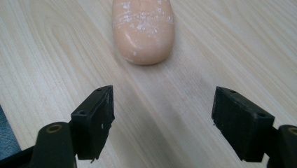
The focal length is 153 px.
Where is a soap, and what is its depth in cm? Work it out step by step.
Position in the image: (143, 29)
Endpoints: (113, 32), (174, 32)
Size in pixels = 174 - 113 = 61 px
Actual size: about 5.4 cm
Depth = focal length * actual size / size in pixels = 153 * 5.4 / 61 = 13.5 cm
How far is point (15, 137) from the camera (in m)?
0.13
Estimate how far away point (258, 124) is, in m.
0.06
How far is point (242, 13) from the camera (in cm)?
17.2
